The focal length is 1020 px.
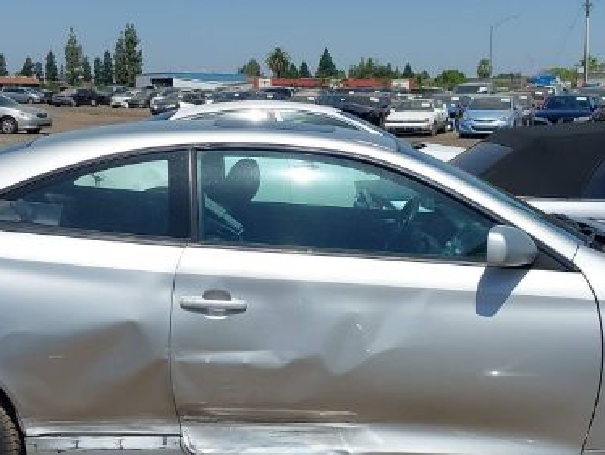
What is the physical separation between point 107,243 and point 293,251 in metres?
0.67

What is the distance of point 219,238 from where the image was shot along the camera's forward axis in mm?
3718

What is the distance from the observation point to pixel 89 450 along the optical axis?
12.0 feet

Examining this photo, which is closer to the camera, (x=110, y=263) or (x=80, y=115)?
(x=110, y=263)

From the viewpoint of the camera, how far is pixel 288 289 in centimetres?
359

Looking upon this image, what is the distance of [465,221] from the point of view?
3.77 m

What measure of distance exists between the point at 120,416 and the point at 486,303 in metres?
1.36

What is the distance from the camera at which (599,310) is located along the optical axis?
364 centimetres

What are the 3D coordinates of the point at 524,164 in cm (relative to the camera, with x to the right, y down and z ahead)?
(145, -41, 666)

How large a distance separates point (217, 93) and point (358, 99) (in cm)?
2067

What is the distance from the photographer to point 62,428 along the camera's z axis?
3.66m

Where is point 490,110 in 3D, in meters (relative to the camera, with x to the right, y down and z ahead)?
(6.37, -3.94, 34.46)

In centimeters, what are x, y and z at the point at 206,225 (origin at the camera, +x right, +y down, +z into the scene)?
(-35, -1, 374)

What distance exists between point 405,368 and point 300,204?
2.34 ft

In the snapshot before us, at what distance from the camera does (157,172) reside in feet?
12.5

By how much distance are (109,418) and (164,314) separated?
1.40 feet

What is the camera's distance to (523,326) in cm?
361

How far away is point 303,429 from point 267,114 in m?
6.55

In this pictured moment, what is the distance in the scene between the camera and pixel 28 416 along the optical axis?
3.66 metres

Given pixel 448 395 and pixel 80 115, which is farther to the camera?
pixel 80 115
